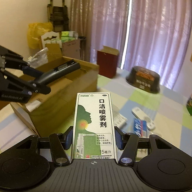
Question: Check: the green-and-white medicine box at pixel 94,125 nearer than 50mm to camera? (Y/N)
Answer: N

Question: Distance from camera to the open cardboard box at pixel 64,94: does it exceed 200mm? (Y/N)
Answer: Y

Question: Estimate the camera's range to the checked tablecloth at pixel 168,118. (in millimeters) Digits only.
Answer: 407

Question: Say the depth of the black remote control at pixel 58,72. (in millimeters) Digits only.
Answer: 207

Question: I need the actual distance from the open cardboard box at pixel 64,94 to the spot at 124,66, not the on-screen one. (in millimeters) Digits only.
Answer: 1443

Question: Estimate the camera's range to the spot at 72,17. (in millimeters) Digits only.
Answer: 1603

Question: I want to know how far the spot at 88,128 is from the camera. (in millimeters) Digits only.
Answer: 125

